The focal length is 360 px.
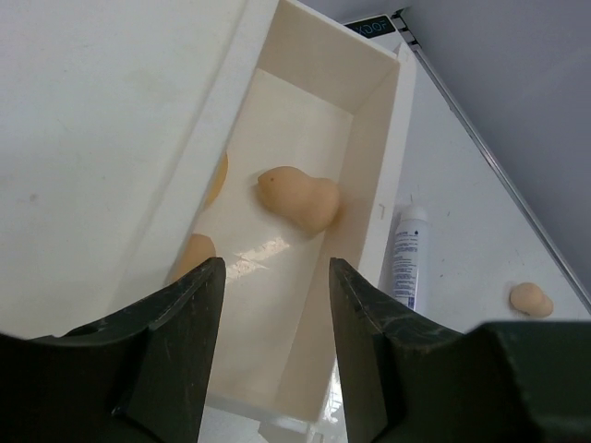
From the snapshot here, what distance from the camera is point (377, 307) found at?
0.091 metres

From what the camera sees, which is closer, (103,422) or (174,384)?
(103,422)

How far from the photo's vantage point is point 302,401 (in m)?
0.189

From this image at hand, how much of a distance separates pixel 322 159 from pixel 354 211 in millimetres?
72

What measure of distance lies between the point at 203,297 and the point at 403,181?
436mm

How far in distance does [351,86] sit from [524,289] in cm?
38.0

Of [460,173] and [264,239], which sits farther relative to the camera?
[460,173]

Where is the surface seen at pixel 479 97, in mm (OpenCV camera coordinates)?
(314, -210, 590)

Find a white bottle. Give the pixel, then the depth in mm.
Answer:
(409, 254), 425 mm

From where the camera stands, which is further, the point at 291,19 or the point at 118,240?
the point at 291,19

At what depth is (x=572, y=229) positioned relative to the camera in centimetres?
55.6

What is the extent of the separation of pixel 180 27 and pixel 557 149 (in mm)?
567

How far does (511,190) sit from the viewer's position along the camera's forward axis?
0.558m

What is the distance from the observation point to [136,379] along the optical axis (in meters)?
0.067

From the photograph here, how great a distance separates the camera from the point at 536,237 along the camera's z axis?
1.766 ft

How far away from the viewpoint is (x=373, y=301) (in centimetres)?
9.5

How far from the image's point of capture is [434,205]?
1.652 ft

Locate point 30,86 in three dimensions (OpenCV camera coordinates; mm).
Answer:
(-111, -60, 155)
